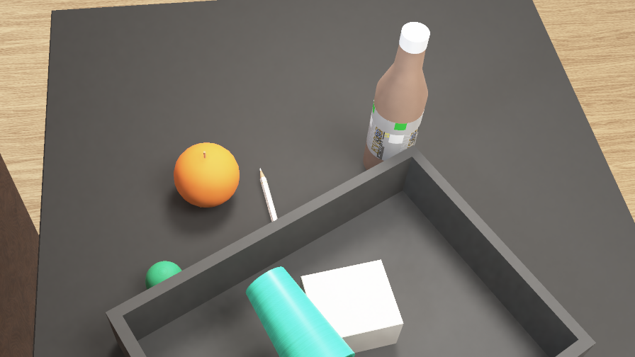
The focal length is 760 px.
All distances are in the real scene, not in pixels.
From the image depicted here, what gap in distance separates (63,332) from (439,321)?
1.366 ft

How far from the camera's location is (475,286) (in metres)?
0.886

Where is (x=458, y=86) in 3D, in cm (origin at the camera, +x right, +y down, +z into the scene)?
(19.8, -12.9, 106.9)

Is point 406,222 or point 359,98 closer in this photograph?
point 406,222

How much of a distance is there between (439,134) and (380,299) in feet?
0.970

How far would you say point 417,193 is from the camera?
0.928m

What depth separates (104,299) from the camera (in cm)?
85.1

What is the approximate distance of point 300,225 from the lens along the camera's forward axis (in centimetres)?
85.6

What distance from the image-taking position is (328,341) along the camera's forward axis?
2.377ft

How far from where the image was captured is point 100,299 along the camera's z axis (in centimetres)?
85.1

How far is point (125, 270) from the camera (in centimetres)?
87.4

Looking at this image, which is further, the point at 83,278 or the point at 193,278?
the point at 83,278

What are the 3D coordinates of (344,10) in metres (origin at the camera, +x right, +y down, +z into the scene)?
(0.040, -0.254, 1.144)

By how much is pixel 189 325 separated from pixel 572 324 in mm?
409

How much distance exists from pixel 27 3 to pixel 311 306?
1863 millimetres

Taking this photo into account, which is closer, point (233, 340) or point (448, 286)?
point (233, 340)

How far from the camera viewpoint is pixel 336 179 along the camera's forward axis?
96.5 cm

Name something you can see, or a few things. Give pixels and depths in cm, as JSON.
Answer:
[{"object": "pencil", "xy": [268, 197], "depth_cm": 93.4}, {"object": "box", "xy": [356, 304], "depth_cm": 80.4}, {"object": "bottle", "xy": [399, 99], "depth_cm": 84.8}]
